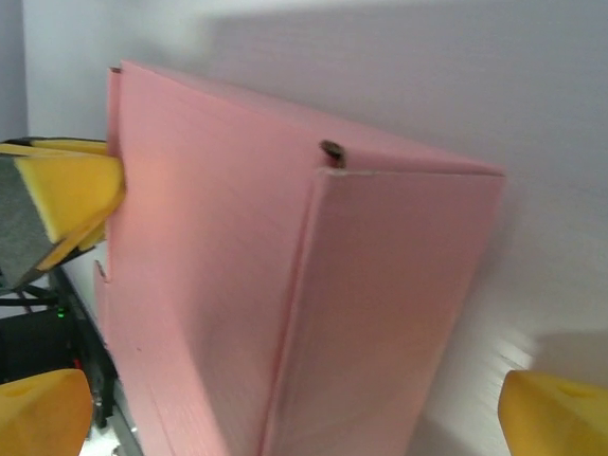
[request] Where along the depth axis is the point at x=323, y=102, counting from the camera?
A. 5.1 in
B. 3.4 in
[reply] A
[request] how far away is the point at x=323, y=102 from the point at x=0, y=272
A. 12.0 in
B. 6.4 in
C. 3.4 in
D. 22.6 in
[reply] B
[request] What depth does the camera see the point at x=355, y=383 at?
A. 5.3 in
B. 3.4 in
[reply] B
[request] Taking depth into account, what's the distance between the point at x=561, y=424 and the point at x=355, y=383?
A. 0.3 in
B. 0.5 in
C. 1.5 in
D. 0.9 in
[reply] C
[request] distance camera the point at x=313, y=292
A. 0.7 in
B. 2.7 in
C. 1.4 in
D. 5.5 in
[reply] B
